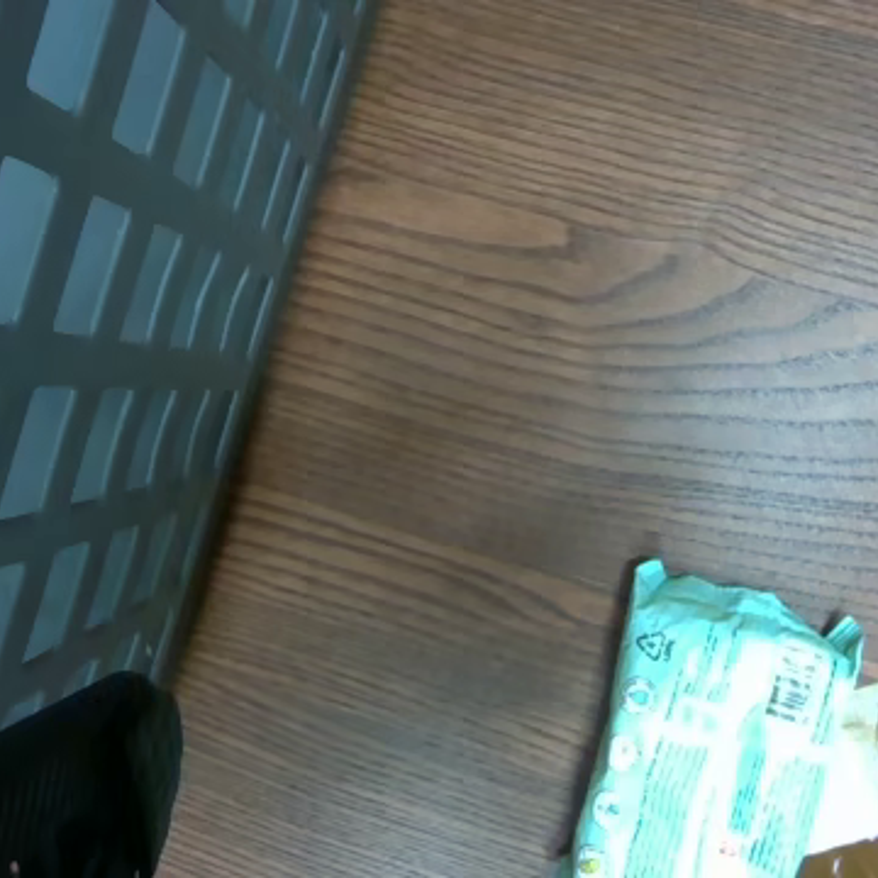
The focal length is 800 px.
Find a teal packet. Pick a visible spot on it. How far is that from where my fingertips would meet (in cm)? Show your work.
Where the fingertips would meet: pixel (536, 721), depth: about 9.5 cm
Teal packet: pixel (732, 684), depth: about 25.7 cm
Forward = object depth - fingertip depth = 25.7 - 9.5 = 16.2 cm
Right of the fingertips: about 6.2 cm
Down from the fingertips: about 4.5 cm
Straight-line distance = sqrt(forward^2 + right^2 + down^2) = sqrt(16.2^2 + 6.2^2 + 4.5^2) = 17.9 cm
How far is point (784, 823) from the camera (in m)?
0.256
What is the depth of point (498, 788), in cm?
28.8
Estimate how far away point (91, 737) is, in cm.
8.2
